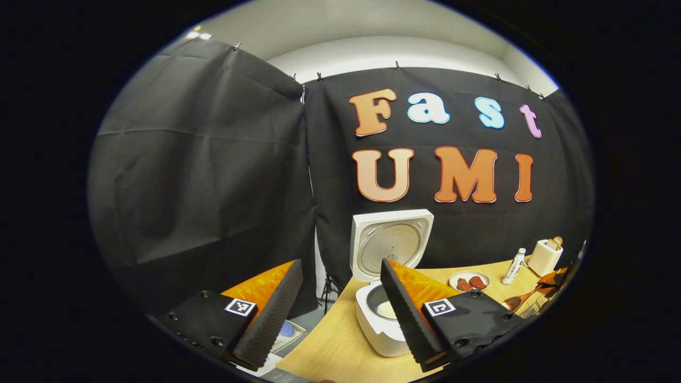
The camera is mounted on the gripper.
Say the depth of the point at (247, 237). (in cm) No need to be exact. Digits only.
56

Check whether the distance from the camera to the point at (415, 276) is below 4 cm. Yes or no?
No

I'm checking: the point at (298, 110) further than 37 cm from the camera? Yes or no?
Yes

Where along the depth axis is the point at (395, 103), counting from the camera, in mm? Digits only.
763

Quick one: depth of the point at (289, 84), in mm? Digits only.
816

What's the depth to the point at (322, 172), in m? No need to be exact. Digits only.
0.97

